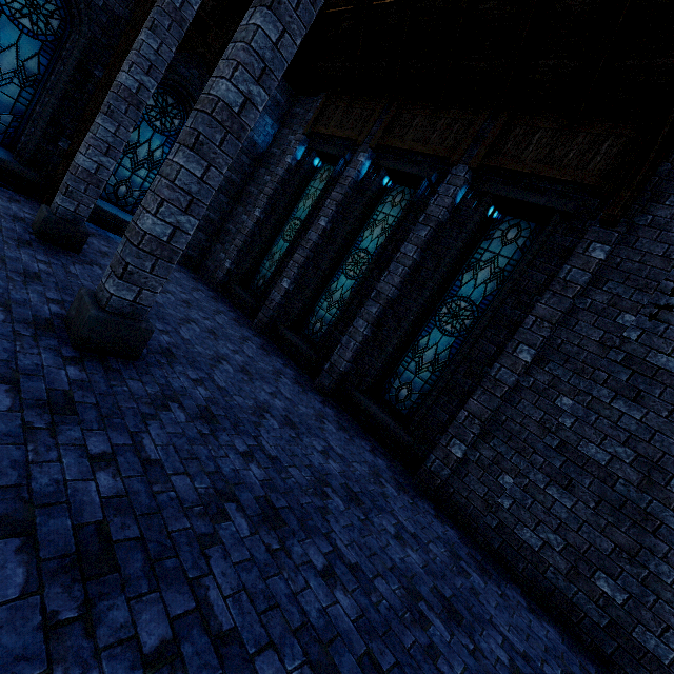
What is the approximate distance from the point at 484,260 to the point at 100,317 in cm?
657

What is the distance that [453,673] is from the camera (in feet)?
9.09

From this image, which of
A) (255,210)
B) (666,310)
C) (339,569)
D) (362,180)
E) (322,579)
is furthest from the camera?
(255,210)

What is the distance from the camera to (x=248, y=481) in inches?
136

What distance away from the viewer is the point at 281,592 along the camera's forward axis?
8.31ft

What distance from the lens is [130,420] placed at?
3.26 meters

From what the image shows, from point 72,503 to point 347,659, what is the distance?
216 cm

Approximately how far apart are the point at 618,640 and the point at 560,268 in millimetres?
5241

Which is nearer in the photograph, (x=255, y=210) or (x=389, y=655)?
(x=389, y=655)

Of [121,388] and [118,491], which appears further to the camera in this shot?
[121,388]

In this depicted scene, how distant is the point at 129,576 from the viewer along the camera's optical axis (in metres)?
2.03

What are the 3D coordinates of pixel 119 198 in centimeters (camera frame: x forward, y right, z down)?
(1012, -653, -416)

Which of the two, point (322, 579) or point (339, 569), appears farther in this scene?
point (339, 569)

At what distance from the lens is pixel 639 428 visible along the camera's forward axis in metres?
4.59

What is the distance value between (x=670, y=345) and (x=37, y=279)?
8.85 m

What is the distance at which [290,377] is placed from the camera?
292 inches

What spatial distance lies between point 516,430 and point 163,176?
19.8 feet

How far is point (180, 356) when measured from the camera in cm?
519

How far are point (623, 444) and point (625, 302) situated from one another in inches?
81.2

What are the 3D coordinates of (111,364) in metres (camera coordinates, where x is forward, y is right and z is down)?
(3.92, -2.63, 0.32)

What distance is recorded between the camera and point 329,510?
3818mm

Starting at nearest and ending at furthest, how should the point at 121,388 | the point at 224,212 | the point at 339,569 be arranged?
the point at 339,569
the point at 121,388
the point at 224,212

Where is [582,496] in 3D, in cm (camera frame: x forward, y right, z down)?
(473, 345, 224)
